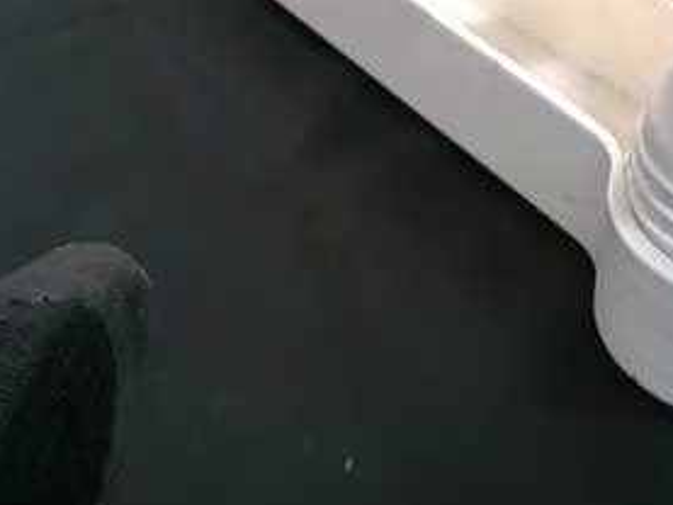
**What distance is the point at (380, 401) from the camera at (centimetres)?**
Maybe 18.2 cm.

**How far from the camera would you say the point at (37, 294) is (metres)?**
It's roughly 0.083 m from the lens.

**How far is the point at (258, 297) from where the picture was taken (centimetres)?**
20.2 cm from the camera.

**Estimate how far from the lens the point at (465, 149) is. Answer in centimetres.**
Approximately 22.5 cm.

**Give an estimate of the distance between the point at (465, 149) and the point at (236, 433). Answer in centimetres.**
Close to 8.6 cm.

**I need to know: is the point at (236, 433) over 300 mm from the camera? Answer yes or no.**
No.

